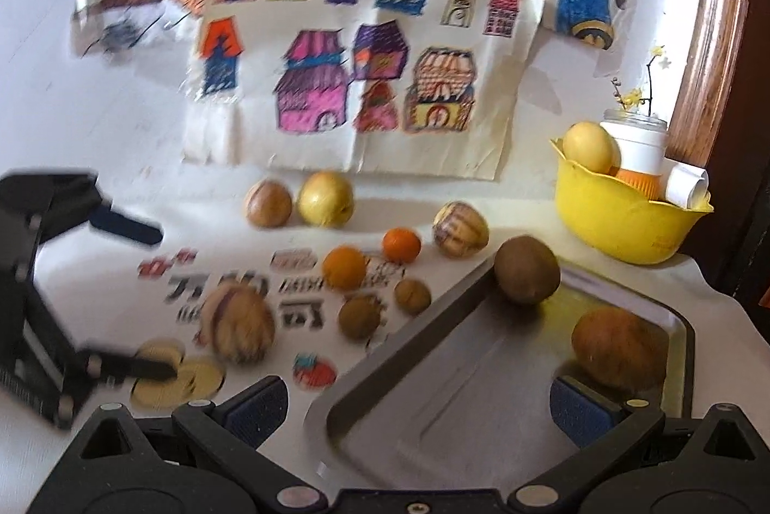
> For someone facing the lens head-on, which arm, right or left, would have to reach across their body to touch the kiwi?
right
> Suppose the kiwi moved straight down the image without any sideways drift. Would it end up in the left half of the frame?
no
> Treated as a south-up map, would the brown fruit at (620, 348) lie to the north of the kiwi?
yes
